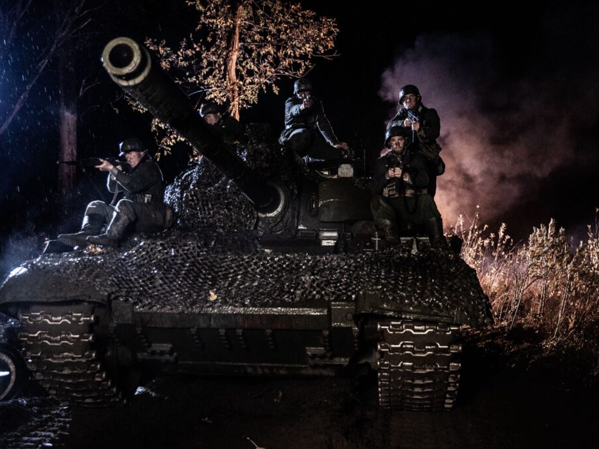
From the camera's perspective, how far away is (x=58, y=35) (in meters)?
11.2

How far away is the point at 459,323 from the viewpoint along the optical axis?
147 inches

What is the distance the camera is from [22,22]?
488 inches

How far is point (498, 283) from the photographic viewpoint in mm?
8571

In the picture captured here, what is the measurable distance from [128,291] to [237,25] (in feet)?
32.5

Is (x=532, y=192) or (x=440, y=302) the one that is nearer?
(x=440, y=302)

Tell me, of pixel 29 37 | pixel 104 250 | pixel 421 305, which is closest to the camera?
pixel 421 305

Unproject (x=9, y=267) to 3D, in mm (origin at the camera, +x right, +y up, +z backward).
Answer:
(-6104, -914, -11532)

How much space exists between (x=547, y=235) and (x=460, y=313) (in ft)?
14.7

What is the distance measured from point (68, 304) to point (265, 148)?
7.45 ft

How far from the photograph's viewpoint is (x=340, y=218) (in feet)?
17.3

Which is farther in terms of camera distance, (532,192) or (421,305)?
(532,192)

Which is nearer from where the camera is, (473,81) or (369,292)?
(369,292)

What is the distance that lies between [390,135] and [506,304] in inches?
163

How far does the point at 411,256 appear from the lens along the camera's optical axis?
4404mm

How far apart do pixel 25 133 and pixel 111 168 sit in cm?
1080

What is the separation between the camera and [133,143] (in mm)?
5777

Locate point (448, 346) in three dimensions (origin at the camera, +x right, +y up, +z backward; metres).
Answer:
(1.07, -0.88, -3.86)

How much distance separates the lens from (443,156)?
1414 cm

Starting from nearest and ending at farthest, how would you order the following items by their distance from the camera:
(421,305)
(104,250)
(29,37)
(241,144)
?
(421,305) → (104,250) → (241,144) → (29,37)

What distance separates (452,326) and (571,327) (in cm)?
379

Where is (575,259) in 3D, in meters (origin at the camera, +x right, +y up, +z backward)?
(3.78, -0.49, -7.29)

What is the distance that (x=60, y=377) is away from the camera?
4.54 m
